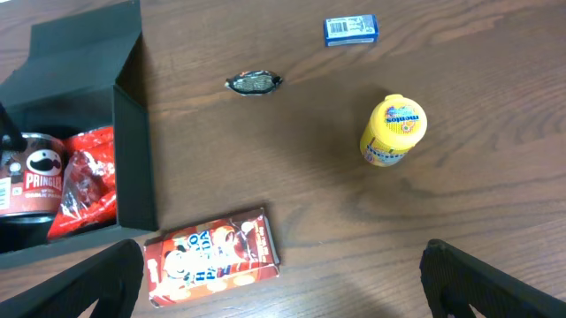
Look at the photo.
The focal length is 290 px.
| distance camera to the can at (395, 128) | 29.2 cm. |
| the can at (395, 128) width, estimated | 5.5 cm. |
